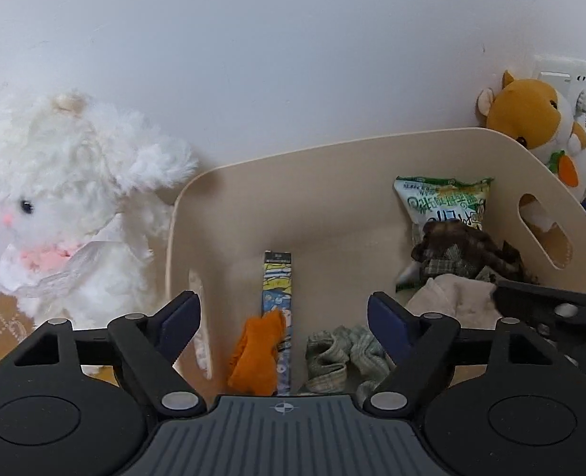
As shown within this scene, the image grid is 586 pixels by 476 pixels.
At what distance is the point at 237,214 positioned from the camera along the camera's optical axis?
0.285m

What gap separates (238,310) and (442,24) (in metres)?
0.309

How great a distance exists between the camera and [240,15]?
0.207 meters

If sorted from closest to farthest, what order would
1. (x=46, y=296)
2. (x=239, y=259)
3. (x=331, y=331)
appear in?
(x=46, y=296) < (x=331, y=331) < (x=239, y=259)

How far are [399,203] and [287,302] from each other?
0.139 meters

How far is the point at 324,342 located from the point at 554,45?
0.411 m

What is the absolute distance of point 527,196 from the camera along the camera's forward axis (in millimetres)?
283

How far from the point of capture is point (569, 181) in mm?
279

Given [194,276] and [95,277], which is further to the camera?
[194,276]

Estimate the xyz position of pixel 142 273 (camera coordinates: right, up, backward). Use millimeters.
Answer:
(-91, -23, -201)

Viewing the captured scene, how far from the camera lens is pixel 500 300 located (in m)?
0.196

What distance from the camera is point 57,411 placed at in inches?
2.00

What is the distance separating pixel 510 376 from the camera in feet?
0.209

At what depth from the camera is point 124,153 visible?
0.180 m

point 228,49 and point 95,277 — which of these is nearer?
point 95,277

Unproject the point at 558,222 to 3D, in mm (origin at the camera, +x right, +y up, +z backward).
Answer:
(224, 9, -237)

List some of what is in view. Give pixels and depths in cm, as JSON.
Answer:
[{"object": "orange cloth", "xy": [255, 354], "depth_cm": 23.9}, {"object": "green checked cloth", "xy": [332, 354], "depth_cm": 25.0}, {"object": "white plush rabbit", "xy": [67, 197], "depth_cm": 17.0}, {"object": "beige bin", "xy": [332, 183], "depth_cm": 29.0}, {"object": "blue-yellow snack stick", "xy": [278, 278], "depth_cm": 30.1}, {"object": "green snack bag", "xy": [441, 202], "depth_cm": 28.7}]

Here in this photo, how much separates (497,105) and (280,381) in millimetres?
322
